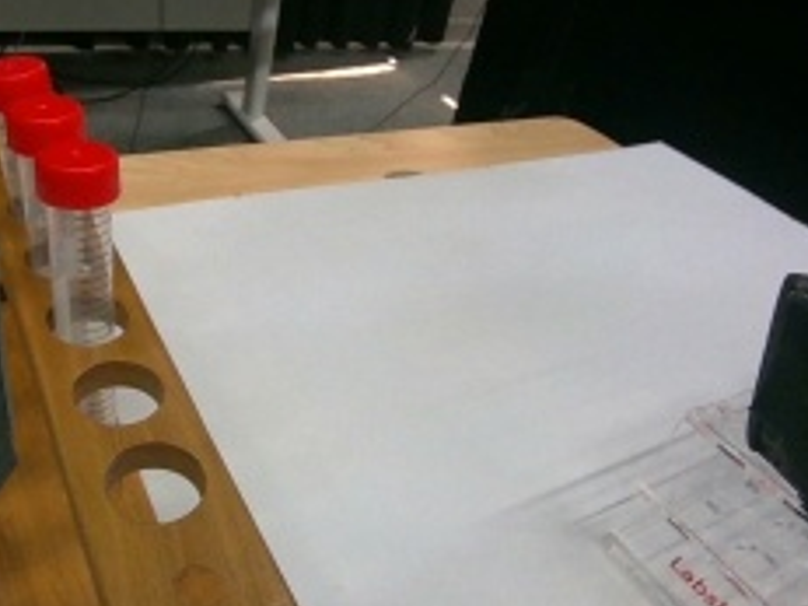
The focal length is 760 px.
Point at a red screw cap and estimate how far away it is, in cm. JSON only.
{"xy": [78, 180], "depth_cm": 18.5}
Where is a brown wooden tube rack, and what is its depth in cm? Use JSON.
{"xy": [99, 593], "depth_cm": 15.0}
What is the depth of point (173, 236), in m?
0.406
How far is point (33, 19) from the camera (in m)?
1.634
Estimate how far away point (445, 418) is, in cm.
32.8
